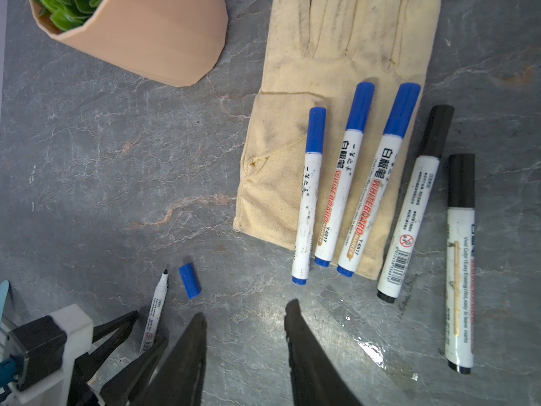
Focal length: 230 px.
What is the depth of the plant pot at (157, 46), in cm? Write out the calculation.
Real span ~ 13.5 cm
Opposite edges: (63, 43), (224, 43)
Span in the image = 224 - 63 = 161 px
Depth = focal length * real span / span in the image = 230 * 13.5 / 161 = 19.3 cm
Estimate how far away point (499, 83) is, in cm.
15.2
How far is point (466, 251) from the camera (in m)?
0.149
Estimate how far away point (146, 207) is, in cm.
29.3
